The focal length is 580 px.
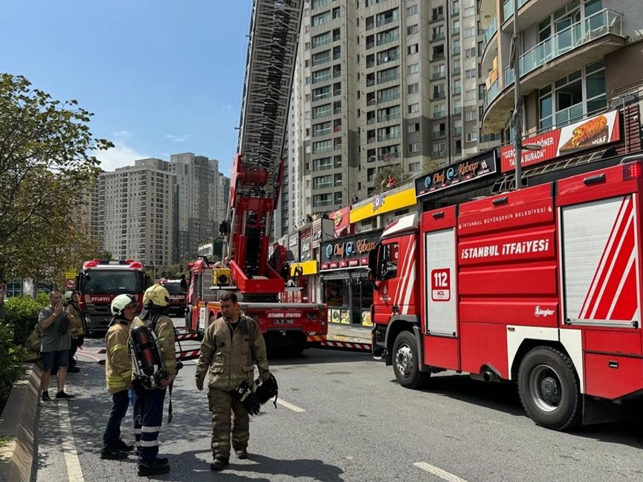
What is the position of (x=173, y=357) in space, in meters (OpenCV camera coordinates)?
(-1.35, 1.06, 5.29)

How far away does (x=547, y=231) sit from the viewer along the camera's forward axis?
22.1ft

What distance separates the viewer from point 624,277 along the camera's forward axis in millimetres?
5764

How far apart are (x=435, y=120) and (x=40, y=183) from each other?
2463 inches

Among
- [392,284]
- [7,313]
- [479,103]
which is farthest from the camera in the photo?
[479,103]

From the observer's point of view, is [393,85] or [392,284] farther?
[393,85]

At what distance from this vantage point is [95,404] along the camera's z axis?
8515 mm

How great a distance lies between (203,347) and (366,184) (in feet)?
219

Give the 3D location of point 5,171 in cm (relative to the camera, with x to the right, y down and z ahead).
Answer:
(-559, -124, 1039)

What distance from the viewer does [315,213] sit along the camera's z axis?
2936 inches

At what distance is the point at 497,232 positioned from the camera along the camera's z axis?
24.7 ft

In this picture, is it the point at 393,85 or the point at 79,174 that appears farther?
the point at 393,85

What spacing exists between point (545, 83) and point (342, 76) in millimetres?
53723

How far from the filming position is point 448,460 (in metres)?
5.43

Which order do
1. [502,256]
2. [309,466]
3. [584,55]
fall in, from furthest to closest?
[584,55] > [502,256] > [309,466]

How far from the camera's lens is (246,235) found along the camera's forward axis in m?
14.6

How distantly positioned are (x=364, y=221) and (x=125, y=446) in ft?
108

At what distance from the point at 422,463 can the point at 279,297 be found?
31.5 feet

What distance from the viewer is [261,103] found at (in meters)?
13.3

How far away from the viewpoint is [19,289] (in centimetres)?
3624

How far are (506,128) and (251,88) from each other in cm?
1833

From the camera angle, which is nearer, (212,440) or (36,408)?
(212,440)

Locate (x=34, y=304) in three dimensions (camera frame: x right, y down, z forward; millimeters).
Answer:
(-8474, 1890, 17325)
